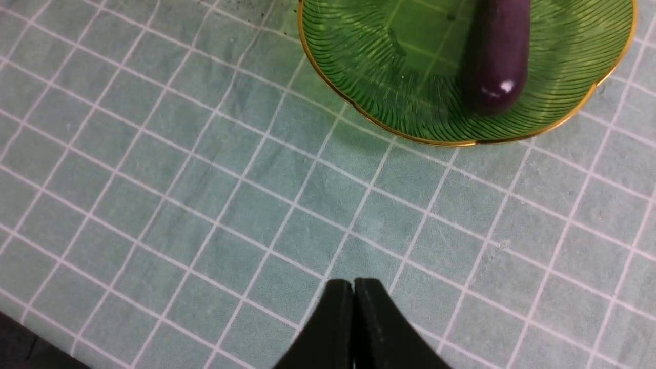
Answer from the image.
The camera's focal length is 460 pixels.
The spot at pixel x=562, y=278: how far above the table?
0.0cm
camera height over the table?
35.1cm
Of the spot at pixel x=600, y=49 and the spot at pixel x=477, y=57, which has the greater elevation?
the spot at pixel x=477, y=57
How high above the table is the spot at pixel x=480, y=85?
4.1cm
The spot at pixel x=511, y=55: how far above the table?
4.7cm
